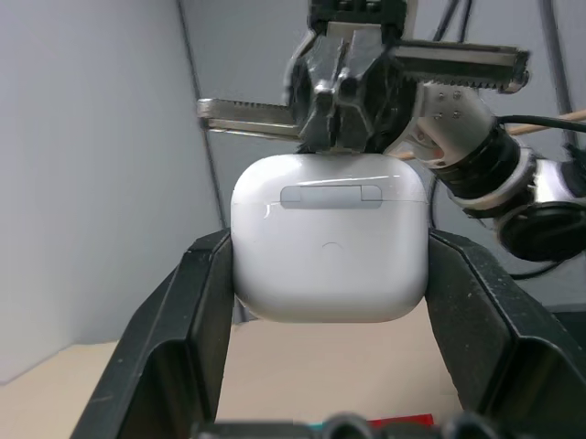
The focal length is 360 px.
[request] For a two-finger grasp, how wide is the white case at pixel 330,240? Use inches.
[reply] 2.0 in
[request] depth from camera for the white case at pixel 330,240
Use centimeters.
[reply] 9.2 cm
